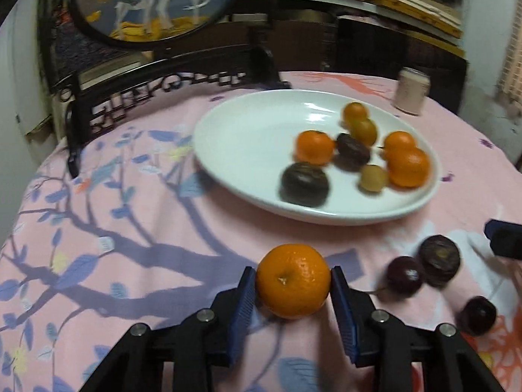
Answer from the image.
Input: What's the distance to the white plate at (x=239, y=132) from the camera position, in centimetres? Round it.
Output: The white plate at (x=239, y=132) sits about 25 centimetres away.
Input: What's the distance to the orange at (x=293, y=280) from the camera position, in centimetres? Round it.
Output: The orange at (x=293, y=280) sits about 11 centimetres away.
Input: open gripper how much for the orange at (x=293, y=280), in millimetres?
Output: Close to 38 millimetres.
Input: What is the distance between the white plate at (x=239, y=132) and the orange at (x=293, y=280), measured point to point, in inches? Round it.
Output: About 8 inches, straight-line.
